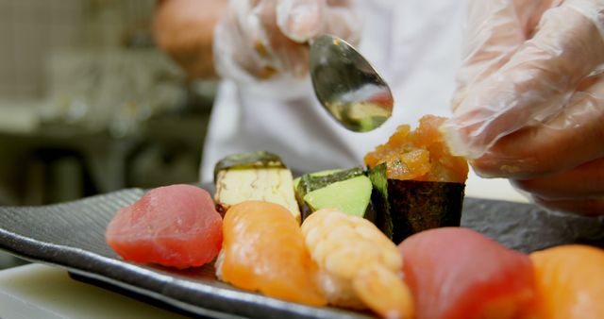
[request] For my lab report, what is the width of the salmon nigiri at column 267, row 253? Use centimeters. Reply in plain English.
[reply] From the image, the width of the salmon nigiri at column 267, row 253 is estimated at 3.2 cm.
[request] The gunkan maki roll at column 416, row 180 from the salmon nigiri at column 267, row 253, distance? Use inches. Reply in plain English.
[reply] The segment joining the gunkan maki roll at column 416, row 180 and the salmon nigiri at column 267, row 253 has a length of 3.1 in.
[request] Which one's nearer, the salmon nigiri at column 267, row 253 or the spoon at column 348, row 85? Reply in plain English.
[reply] Looking at the salmon nigiri at column 267, row 253 and the spoon at column 348, row 85, the camera sits closer to the salmon nigiri.
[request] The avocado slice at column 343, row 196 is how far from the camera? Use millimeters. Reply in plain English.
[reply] The avocado slice at column 343, row 196 appears at a camera distance of 390 mm.
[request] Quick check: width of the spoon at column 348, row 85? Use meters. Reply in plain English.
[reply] From the image, the width of the spoon at column 348, row 85 is estimated at 0.030 m.
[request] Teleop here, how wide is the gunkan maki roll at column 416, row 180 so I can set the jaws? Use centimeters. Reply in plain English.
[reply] Side to side, the width of the gunkan maki roll at column 416, row 180 is about 4.0 cm.
